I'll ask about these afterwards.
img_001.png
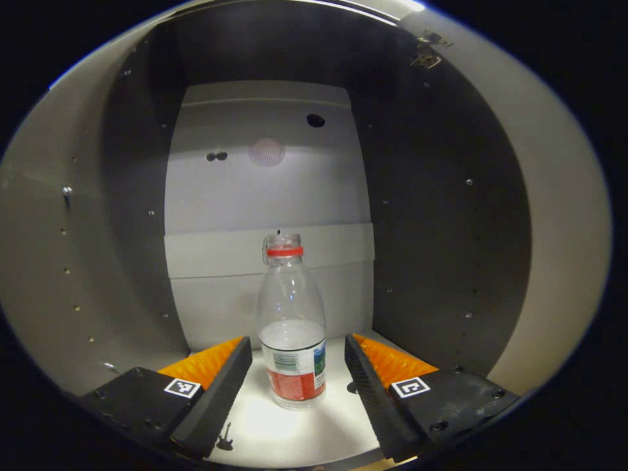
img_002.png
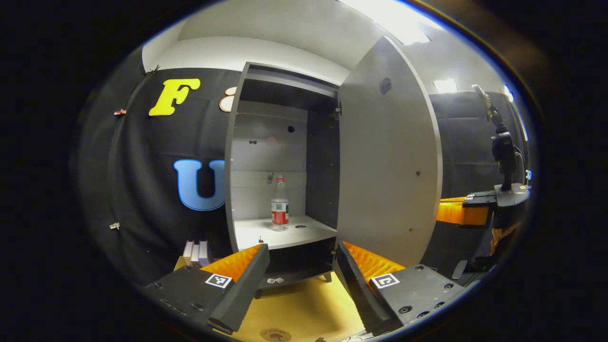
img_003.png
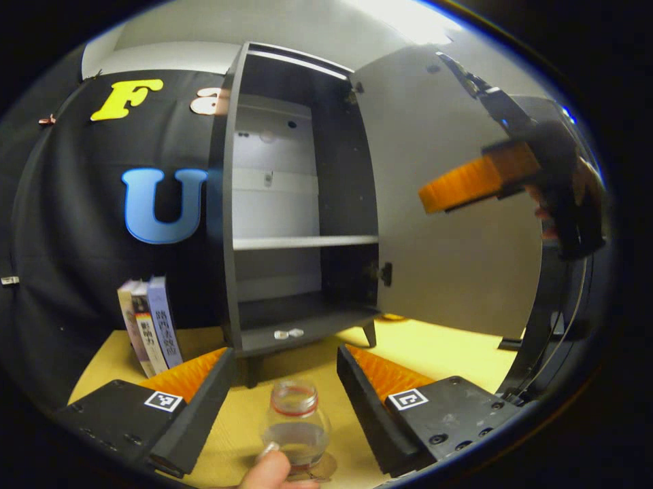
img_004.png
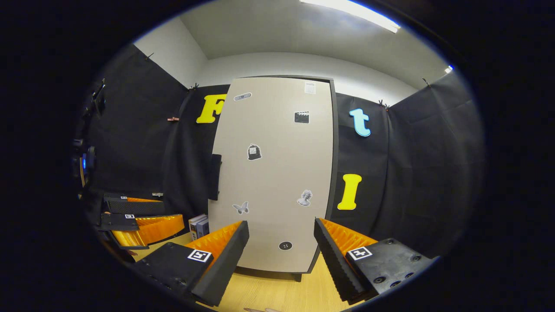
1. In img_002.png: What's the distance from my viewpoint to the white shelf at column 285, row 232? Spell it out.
fifty centimetres
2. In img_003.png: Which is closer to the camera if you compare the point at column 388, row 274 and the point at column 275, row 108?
the point at column 388, row 274
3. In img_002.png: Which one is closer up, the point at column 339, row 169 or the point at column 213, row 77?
the point at column 339, row 169
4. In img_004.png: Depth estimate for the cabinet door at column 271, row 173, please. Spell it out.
thirty-six centimetres
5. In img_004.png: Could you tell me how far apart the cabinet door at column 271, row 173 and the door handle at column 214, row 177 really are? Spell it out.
fifteen centimetres
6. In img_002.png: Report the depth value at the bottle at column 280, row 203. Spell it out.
fifty-two centimetres
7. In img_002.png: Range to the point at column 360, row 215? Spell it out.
forty-one centimetres
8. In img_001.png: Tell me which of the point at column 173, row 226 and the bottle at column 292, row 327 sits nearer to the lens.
the bottle at column 292, row 327
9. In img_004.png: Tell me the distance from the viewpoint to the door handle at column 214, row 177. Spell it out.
thirty-four centimetres
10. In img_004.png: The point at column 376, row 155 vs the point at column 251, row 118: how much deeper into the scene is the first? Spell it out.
fifty-five centimetres
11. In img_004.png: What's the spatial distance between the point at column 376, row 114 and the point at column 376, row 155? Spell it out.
forty-four centimetres
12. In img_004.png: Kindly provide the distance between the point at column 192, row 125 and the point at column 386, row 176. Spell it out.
one hundred sixty-six centimetres
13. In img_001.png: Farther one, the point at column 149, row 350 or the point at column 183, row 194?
the point at column 183, row 194
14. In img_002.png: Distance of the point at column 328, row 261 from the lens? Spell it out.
fifty-four centimetres
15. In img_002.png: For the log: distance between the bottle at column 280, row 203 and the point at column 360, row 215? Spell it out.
twenty-eight centimetres
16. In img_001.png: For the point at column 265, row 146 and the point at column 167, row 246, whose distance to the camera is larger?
the point at column 265, row 146
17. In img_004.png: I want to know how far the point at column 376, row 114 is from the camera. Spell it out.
ninety-nine centimetres
